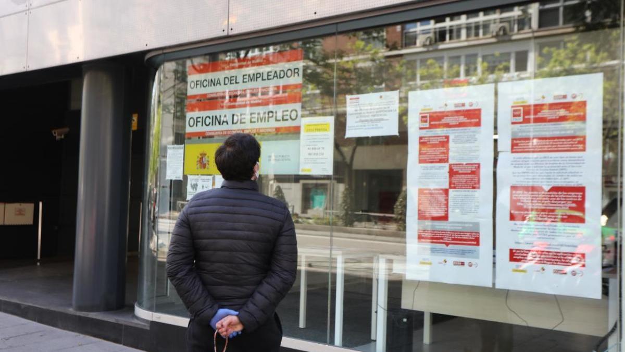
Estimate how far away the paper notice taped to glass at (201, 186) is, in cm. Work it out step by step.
Opposite edges: (186, 187), (212, 187)
Actual size ≈ 29.1 cm
Size in pixels = 212 − 186 = 26 px
Focal length ≈ 560 px
Depth = focal length × actual size ÷ size in pixels = 560 × 29.1 ÷ 26 = 626.8 cm
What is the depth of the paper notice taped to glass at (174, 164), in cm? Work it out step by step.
Opposite edges: (175, 144), (174, 180)
Actual size ≈ 40.5 cm
Size in pixels = √((175 − 174)² + (180 − 144)²) = 36 px
Depth = focal length × actual size ÷ size in pixels = 560 × 40.5 ÷ 36 = 630.0 cm
